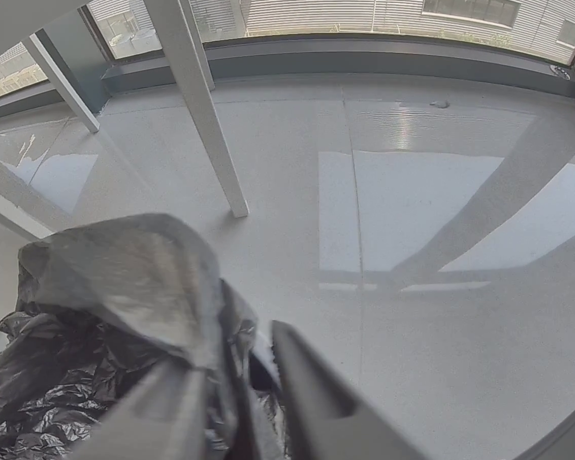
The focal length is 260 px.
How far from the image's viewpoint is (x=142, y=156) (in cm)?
48.7

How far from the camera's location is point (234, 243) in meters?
0.402

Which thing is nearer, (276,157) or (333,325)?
(333,325)

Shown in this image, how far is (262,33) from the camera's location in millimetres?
550

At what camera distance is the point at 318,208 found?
0.423 metres

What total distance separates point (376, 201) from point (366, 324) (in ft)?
0.622

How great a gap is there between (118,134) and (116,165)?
107mm

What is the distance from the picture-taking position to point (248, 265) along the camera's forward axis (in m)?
0.387

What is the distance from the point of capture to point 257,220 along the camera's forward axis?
16.42 inches

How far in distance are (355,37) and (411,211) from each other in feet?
1.470

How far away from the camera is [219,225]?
1.364 ft

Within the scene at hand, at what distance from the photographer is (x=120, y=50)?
21.08 inches

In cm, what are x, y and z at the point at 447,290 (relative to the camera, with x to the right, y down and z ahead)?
(23.1, 9.1, 35.9)

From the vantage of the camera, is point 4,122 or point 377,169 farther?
point 4,122

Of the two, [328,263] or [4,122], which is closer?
[328,263]

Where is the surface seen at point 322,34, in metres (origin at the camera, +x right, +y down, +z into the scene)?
(0.106, -0.470, 0.539)

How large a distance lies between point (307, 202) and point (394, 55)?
41.4 centimetres

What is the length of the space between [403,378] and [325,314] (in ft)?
0.441

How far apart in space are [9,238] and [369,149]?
82.8 cm

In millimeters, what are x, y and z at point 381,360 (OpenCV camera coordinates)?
(126, 170, 330)

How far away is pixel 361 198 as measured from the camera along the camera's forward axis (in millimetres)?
427
